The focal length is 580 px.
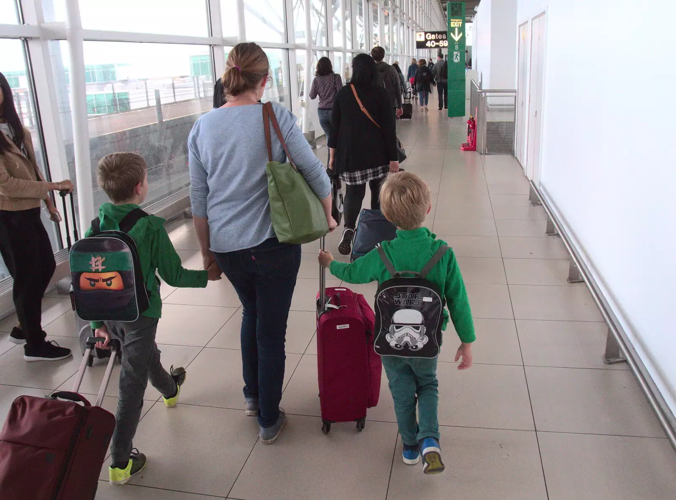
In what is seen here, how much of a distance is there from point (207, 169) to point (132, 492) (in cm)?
125

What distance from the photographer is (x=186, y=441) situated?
2486 mm

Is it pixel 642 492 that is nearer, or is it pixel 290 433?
pixel 642 492

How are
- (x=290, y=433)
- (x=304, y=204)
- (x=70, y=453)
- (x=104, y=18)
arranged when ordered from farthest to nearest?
(x=104, y=18) → (x=290, y=433) → (x=304, y=204) → (x=70, y=453)

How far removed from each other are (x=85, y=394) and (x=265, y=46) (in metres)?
7.71

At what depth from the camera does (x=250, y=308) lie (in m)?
2.35

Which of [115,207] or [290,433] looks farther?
[290,433]

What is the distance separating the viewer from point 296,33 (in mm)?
11875

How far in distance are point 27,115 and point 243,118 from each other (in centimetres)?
299

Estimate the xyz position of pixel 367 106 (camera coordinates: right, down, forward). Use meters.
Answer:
(0.22, -1.07, 4.34)

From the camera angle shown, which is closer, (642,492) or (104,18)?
(642,492)

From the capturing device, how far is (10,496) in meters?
1.67

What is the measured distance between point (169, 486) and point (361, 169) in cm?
287

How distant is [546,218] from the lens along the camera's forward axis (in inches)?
220

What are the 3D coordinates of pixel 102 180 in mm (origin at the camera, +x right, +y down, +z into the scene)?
(-854, -254, 2109)

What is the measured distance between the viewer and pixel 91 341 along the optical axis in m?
2.15

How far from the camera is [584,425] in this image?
2451 millimetres

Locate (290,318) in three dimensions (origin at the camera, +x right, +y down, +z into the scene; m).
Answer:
(-0.30, 0.43, 3.66)

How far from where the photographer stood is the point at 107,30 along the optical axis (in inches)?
199

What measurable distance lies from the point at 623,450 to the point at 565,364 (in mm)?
705

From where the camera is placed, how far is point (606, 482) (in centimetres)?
212

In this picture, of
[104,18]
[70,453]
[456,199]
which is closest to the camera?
[70,453]

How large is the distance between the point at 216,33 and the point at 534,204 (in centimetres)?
441
